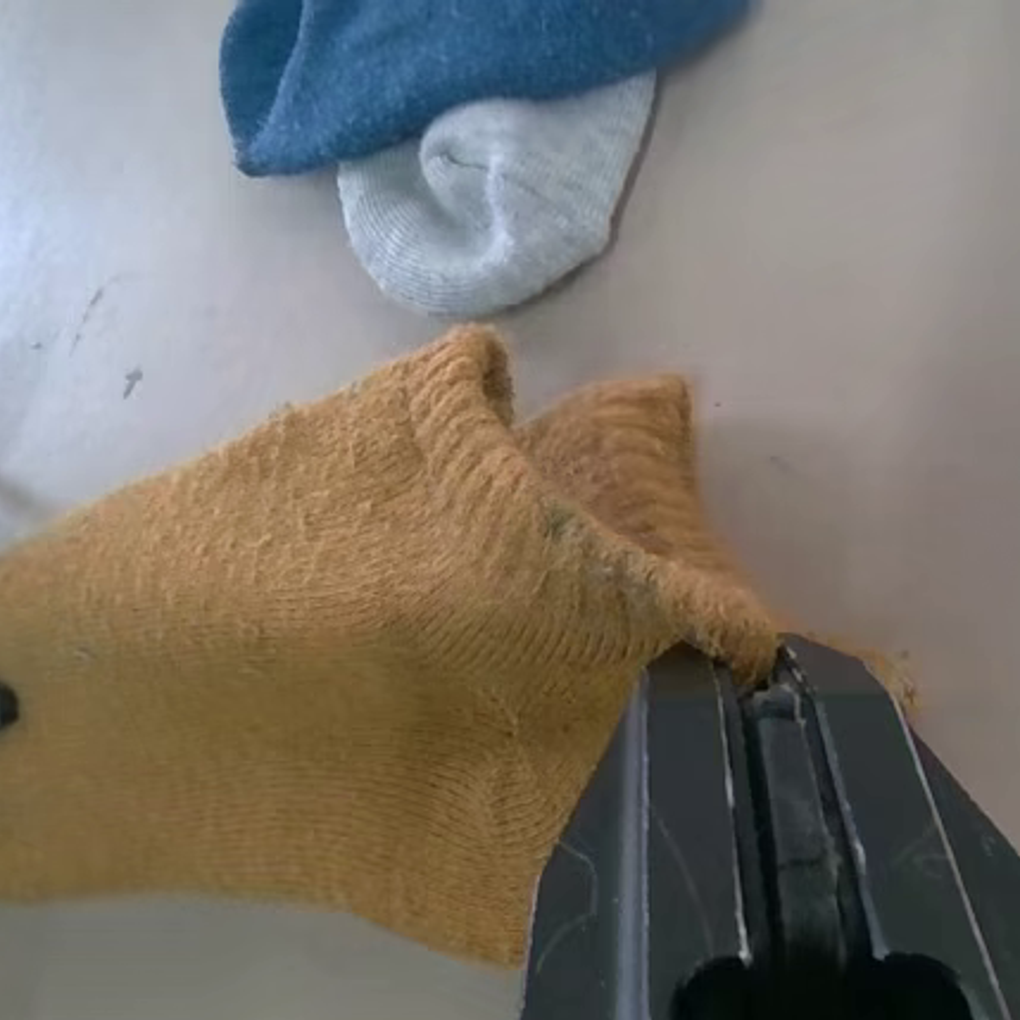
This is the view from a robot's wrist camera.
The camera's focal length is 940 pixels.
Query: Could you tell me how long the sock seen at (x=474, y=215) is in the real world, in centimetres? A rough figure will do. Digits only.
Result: 7
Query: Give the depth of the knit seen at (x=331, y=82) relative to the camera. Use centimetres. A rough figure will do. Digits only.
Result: 22
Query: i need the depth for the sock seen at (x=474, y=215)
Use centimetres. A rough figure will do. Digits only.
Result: 20
